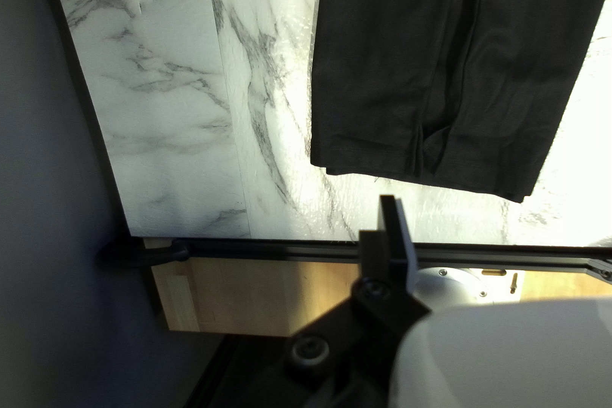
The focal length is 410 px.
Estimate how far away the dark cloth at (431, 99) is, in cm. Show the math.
True size: about 23.7 cm
Opposite edges: (311, 99), (567, 101)
Apparent size = sqrt((567 - 311)^2 + (101 - 99)^2) = 256 px
Distance from the camera = focal length * true size / apparent size = 410 * 23.7 / 256 = 38.0 cm
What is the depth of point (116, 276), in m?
0.55
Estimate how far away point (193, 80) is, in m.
0.43
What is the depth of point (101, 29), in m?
0.42
